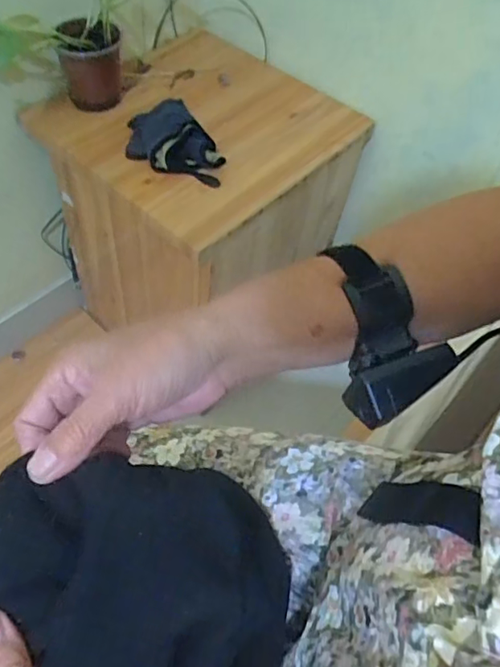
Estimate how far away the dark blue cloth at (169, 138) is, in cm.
78.5
